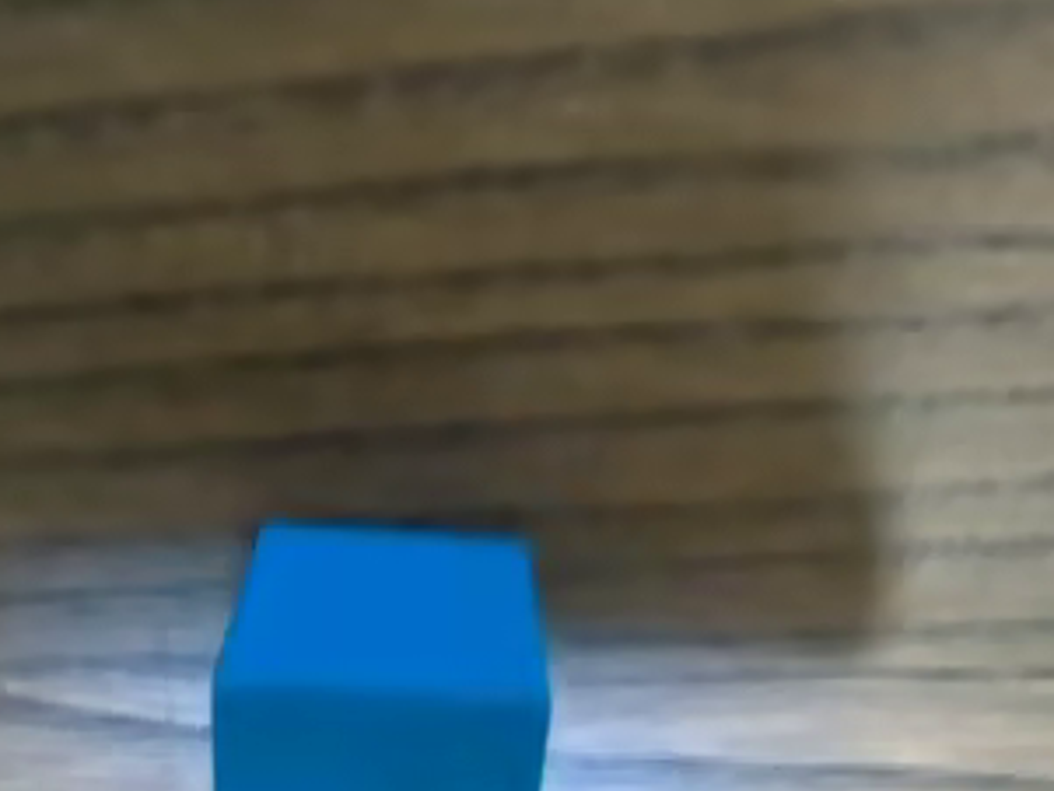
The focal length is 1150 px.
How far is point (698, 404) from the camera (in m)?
0.107
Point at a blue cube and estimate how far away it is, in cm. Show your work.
Pixel: (379, 733)
Endpoints: (210, 726), (546, 740)
Apparent size = √((546 - 210)² + (740 - 726)²) = 336 px
Actual size ≈ 2.6 cm
Distance from the camera = focal length · actual size / apparent size = 1150 · 2.6 / 336 = 8.9 cm
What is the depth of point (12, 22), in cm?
9.3
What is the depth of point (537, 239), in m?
0.101
